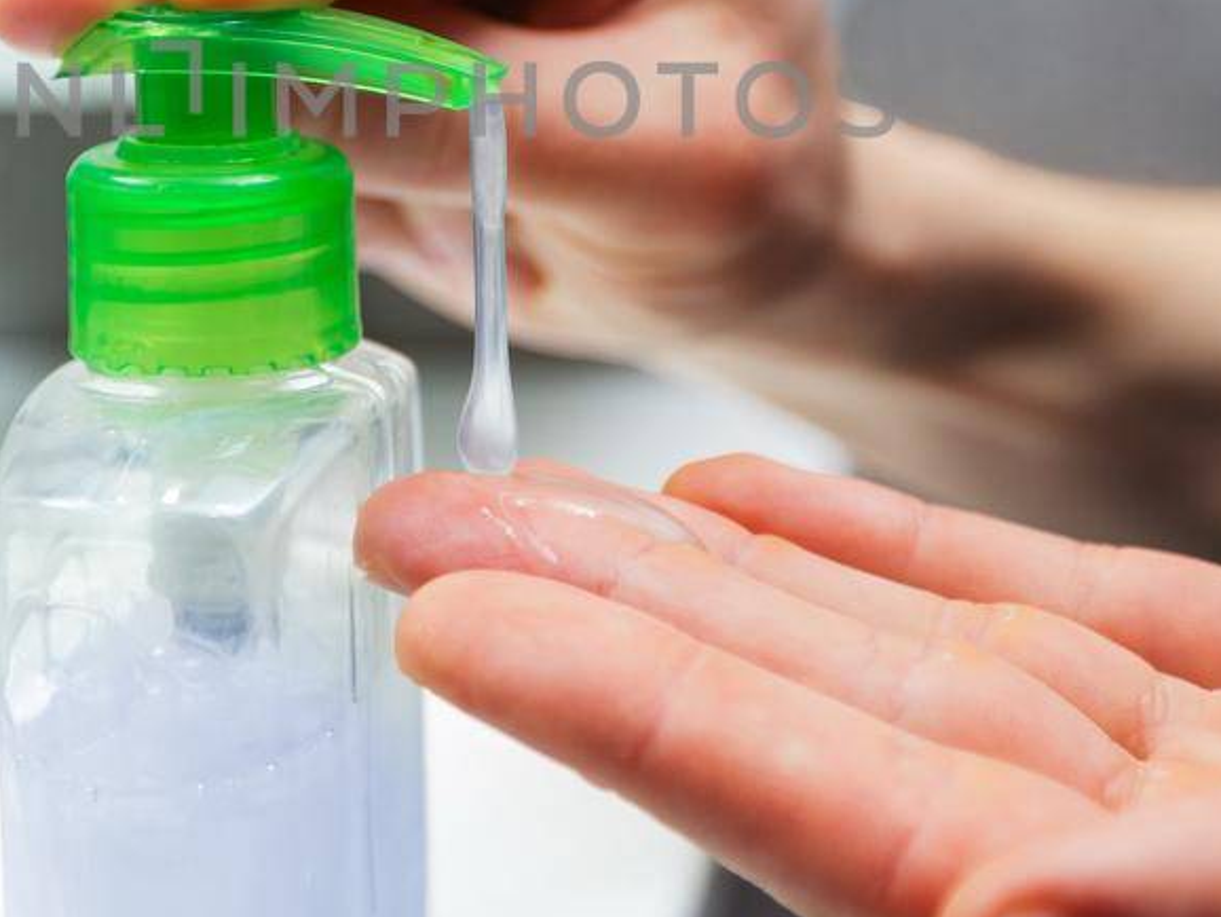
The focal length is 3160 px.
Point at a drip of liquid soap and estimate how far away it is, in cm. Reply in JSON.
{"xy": [491, 305], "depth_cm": 34.7}
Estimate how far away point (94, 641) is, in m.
0.305
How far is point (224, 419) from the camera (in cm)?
30.3
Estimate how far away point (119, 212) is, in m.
0.290
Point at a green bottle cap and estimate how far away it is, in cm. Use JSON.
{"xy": [233, 184], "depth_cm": 28.9}
